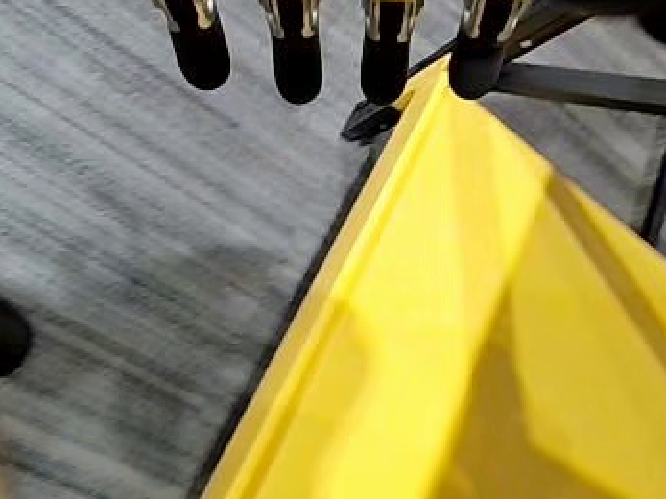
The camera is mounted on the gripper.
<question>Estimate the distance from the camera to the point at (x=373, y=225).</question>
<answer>46.0 cm.</answer>
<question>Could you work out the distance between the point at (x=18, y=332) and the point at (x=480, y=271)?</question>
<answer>40.5 cm.</answer>
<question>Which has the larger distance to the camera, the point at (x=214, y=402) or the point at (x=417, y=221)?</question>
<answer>The point at (x=214, y=402).</answer>
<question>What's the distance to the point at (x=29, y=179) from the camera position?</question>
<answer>54.6 cm.</answer>
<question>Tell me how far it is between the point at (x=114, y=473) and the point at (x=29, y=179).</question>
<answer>28.0 cm.</answer>
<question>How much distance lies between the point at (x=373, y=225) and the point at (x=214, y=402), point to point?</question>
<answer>26.2 cm.</answer>
